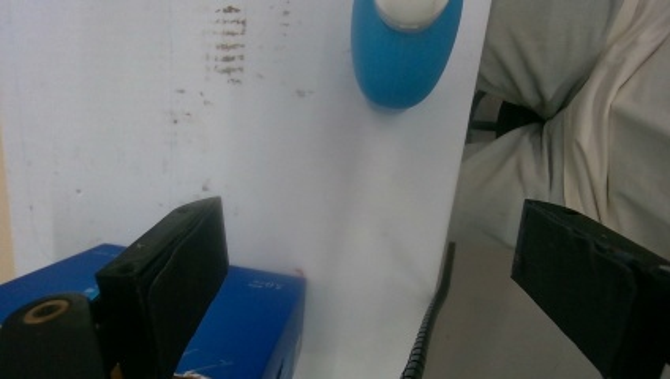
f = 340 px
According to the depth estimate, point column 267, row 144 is 13.7in from the camera.
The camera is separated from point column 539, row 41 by 16.4in.
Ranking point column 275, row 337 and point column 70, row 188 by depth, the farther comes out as point column 70, row 188.
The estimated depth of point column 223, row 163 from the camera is 14.1in.
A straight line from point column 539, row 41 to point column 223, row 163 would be 15.9in long.
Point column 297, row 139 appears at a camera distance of 13.6in.
